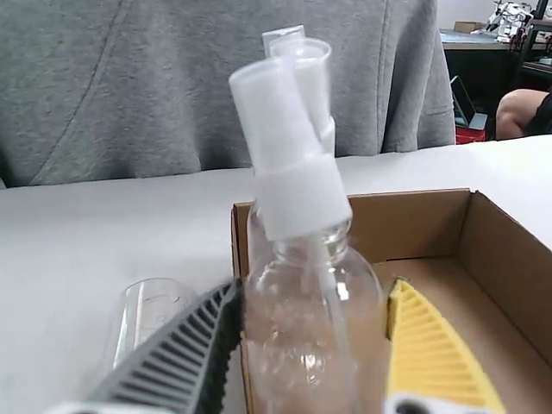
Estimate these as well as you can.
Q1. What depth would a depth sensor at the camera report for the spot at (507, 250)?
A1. Its depth is about 21.8cm.

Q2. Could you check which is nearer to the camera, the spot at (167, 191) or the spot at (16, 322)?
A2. Pretty sure it's the spot at (16, 322).

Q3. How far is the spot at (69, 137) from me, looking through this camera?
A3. Its depth is about 34.0cm.

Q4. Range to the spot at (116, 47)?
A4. The spot at (116, 47) sits about 31.2cm away.

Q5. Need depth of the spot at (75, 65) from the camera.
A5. I'd estimate 31.2cm.

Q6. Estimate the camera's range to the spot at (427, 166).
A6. The spot at (427, 166) sits about 40.9cm away.

